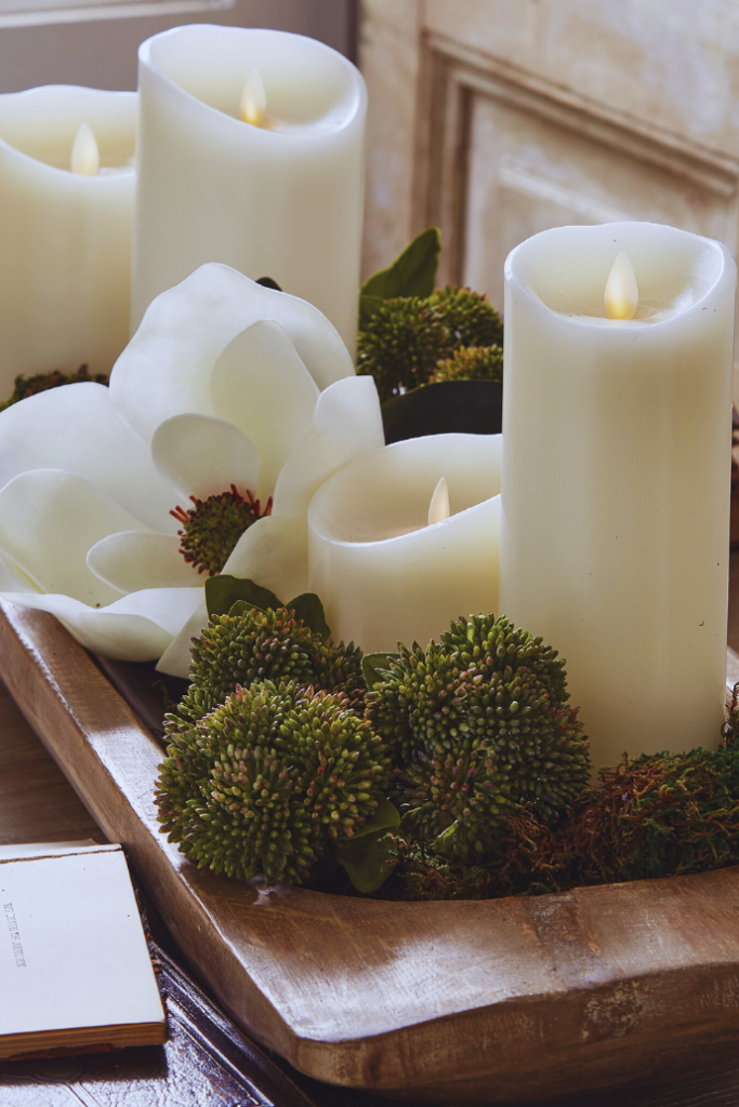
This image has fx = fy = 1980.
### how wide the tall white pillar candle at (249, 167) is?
That'd be about 10.6 centimeters.

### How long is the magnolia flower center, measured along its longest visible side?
My estimate is 4.2 centimeters.

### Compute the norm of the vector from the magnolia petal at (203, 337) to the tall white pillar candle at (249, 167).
~9.9 centimeters

